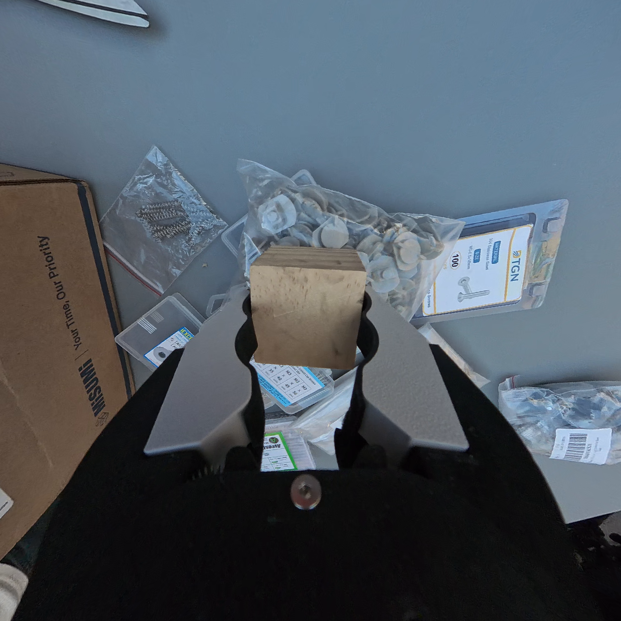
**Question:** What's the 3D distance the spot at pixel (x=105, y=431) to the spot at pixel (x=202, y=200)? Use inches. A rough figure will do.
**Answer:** Just about 7 inches.

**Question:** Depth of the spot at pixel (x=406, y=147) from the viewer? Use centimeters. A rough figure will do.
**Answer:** Roughly 17 centimeters.

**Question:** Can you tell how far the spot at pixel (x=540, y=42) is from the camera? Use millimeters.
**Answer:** I'd say 147 millimeters.

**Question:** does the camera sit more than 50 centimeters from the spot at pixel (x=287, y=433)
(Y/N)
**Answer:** N.

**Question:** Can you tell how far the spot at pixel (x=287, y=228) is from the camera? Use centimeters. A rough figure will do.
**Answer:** About 16 centimeters from the camera.

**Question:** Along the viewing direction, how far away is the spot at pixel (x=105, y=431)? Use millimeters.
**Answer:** About 65 millimeters.

